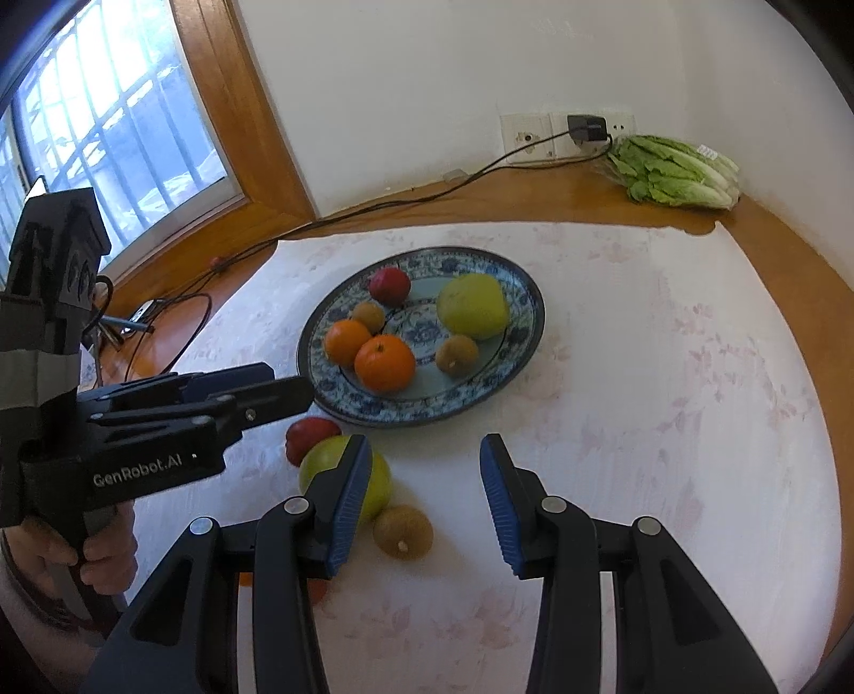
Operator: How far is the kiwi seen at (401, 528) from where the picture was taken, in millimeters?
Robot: Approximately 128 millimeters
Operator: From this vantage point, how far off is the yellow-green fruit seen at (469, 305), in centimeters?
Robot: Approximately 18.7 centimeters
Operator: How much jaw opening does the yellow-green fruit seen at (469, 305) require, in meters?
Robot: Approximately 0.043 meters
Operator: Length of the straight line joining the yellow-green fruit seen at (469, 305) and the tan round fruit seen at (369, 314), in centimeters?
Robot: Approximately 7.8 centimeters
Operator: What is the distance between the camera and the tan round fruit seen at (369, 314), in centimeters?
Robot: Approximately 22.9 centimeters
